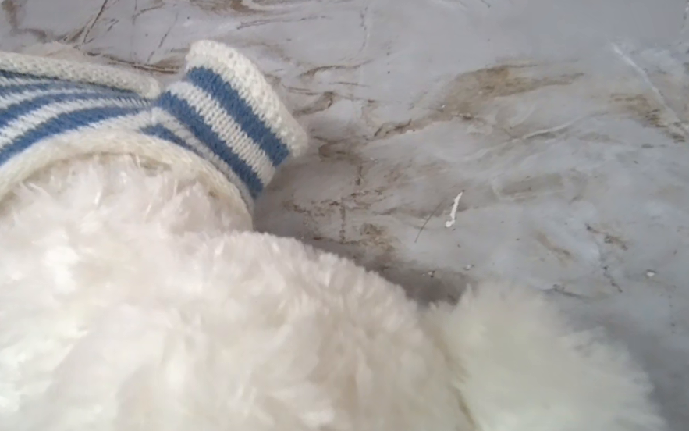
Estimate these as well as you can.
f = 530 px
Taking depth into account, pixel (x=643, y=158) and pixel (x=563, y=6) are 98 millimetres apart.
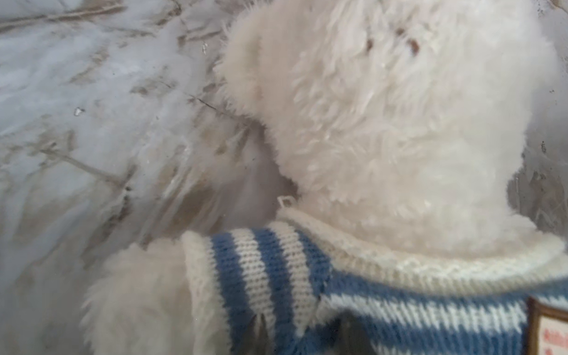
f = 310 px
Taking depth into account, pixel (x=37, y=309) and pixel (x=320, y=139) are 119 millimetres apart.
